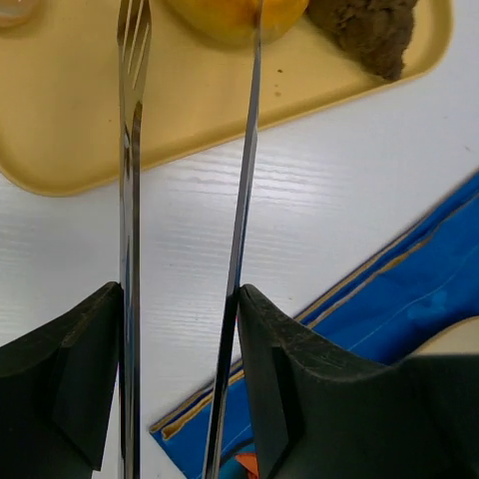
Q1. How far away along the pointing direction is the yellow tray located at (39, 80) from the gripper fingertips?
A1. 11.7 centimetres

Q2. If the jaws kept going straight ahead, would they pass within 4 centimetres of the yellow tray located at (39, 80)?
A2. nope

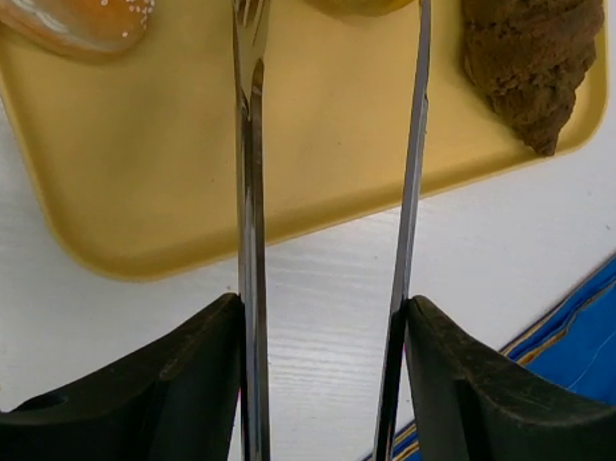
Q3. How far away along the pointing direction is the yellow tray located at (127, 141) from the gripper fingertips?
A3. 7.8 centimetres

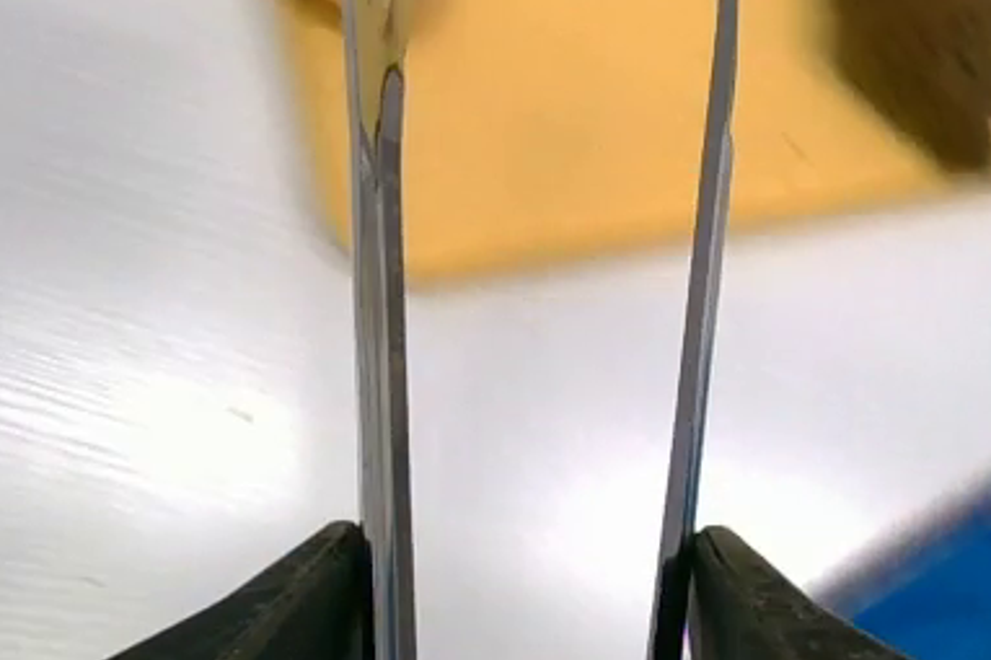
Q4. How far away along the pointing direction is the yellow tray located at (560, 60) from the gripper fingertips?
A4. 24.3 centimetres

